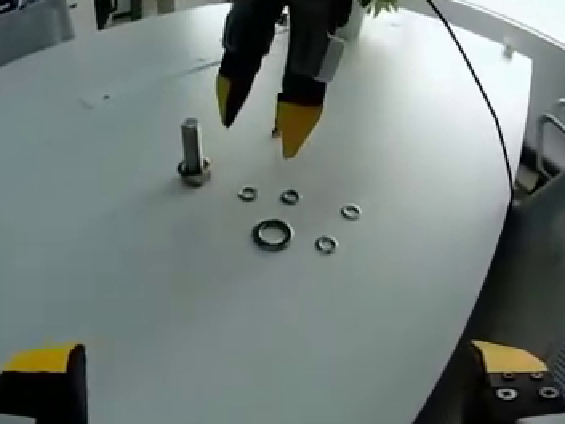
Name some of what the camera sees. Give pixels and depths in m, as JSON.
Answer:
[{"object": "bolt", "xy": [194, 154], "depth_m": 0.320}, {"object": "washers", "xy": [271, 234], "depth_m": 0.299}]

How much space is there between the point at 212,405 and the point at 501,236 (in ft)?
1.11

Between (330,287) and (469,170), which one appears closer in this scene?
(330,287)

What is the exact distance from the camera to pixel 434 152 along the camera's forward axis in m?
0.43

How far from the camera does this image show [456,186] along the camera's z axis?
379mm

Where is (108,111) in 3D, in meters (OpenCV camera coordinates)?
(-0.267, -0.154, 0.453)

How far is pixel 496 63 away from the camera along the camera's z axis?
3.228ft

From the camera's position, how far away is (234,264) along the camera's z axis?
0.27 metres

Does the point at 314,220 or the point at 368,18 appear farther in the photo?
the point at 368,18

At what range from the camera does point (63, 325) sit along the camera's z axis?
208 millimetres

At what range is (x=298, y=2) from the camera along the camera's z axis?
0.19 meters

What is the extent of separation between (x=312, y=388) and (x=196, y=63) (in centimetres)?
62.2

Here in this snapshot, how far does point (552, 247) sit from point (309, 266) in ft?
0.87

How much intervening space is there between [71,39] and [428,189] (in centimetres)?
109.4

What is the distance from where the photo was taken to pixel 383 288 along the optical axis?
0.26 m

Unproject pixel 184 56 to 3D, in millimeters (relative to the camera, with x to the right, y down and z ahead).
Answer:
(-207, -334, 651)

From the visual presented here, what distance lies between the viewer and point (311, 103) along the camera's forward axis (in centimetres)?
23.2

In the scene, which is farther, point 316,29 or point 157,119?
point 157,119
